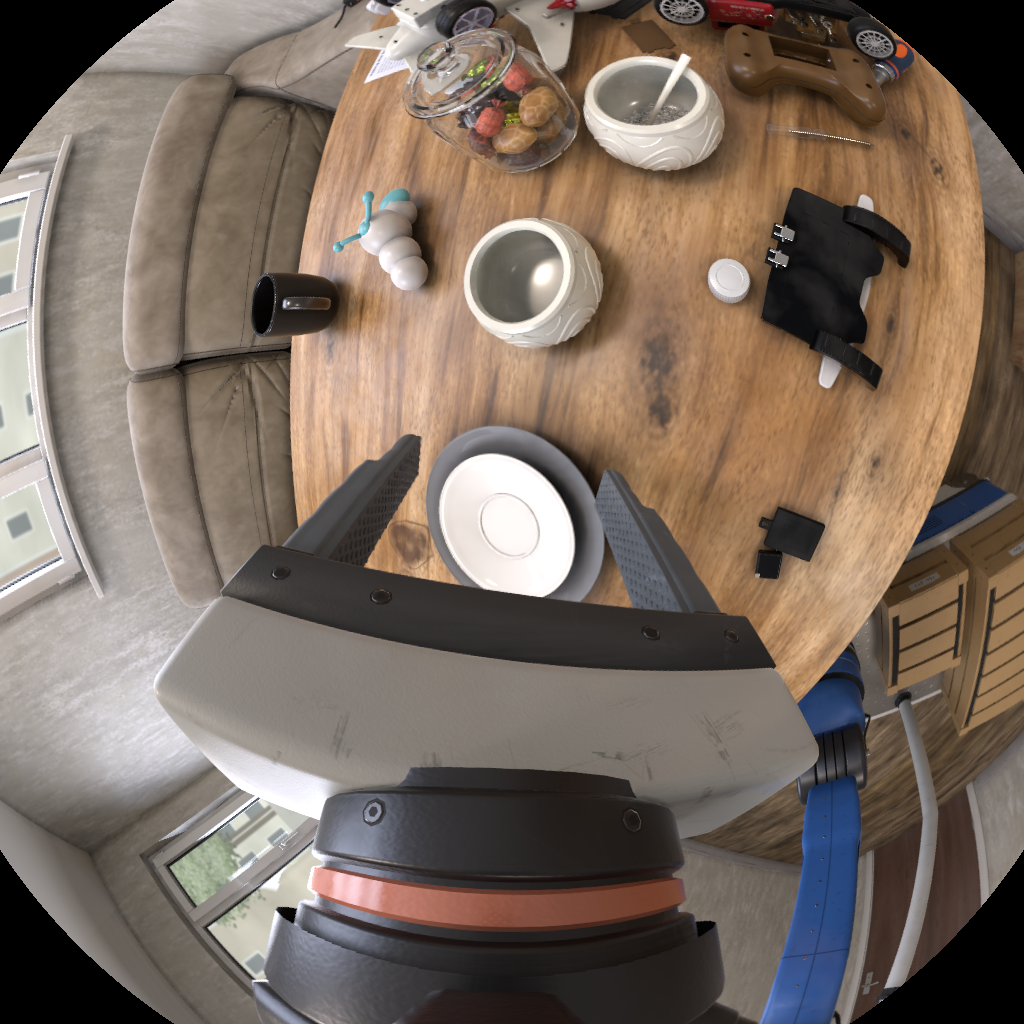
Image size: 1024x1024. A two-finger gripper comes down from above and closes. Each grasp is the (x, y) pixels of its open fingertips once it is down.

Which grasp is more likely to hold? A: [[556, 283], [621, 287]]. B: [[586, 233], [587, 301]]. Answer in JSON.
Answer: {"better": "A", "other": "finger_hits_object"}

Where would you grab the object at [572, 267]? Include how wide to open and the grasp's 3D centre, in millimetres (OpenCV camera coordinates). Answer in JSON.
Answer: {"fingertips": [[507, 354], [528, 311]], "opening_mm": 39, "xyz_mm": [5, -139, 265]}

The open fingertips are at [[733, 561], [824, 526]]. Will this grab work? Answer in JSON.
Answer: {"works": false, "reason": "slips"}

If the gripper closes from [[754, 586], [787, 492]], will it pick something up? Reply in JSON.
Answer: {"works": true}

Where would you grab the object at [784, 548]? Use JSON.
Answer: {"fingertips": [[740, 564], [834, 522]]}

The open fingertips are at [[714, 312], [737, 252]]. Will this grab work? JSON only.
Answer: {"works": true}

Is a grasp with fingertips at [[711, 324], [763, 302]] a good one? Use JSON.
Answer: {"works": false, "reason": "slips"}

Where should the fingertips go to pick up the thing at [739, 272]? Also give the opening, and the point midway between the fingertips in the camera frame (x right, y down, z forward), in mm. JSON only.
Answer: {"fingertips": [[702, 296], [751, 269]], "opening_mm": 46, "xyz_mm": [155, -166, 199]}

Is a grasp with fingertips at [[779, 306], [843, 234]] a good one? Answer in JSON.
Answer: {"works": false, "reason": "too_narrow"}

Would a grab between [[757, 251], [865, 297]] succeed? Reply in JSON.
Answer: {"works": true}

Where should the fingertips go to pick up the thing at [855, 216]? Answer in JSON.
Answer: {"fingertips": [[758, 243], [864, 298]]}

